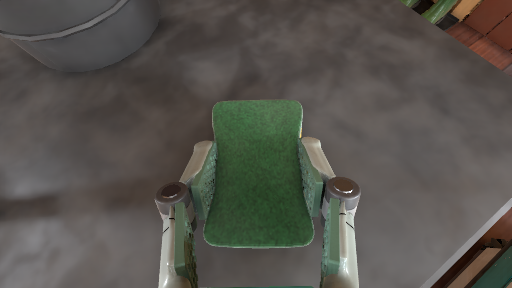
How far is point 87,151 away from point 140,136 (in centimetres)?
4.7

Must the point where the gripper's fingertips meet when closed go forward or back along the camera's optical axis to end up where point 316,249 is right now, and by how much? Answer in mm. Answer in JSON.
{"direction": "forward", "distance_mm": 19}

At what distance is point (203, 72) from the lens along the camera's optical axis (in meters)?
0.22

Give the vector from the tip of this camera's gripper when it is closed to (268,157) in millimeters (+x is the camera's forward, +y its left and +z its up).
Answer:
(2, -7, 5)

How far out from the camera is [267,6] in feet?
0.82

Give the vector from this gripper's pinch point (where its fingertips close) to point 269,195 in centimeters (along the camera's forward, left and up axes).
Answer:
(-0.7, -0.7, -1.7)

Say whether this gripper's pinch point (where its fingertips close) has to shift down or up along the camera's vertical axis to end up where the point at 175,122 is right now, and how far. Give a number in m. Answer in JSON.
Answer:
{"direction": "up", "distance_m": 0.033}

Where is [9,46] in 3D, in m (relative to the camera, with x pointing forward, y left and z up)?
(0.243, 0.275, 0.109)

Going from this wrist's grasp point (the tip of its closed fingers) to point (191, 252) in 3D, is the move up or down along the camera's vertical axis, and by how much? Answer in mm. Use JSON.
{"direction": "down", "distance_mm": 29}

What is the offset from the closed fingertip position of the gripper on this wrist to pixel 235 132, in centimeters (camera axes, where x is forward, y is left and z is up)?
(1.0, 1.5, 2.1)

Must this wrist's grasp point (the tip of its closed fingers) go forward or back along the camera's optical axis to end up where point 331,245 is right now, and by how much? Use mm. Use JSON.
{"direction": "back", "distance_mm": 61}

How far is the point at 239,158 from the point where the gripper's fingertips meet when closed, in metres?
0.01

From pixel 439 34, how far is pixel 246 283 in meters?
0.30

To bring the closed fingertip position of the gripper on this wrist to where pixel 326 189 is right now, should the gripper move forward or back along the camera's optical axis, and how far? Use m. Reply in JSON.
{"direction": "back", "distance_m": 0.037}

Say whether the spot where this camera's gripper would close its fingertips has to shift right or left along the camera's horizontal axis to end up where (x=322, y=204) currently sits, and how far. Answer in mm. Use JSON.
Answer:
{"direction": "right", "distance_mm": 35}

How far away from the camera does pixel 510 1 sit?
1.00m

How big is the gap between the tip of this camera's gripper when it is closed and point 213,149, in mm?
29

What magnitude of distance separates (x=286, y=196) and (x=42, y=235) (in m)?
0.19

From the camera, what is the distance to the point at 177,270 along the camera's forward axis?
0.07 meters

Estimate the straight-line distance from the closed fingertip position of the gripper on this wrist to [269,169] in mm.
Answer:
8
